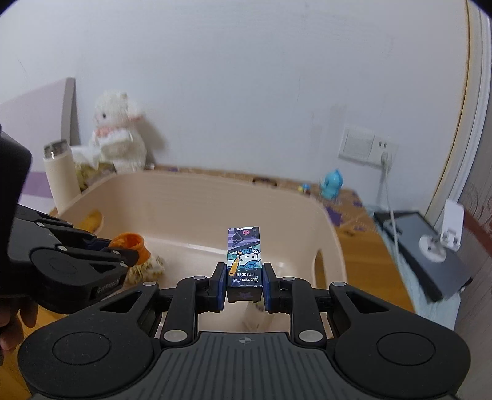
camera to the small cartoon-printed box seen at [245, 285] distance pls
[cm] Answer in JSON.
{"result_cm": 11.6}
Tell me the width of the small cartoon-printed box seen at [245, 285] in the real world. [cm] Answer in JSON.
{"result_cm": 2.0}
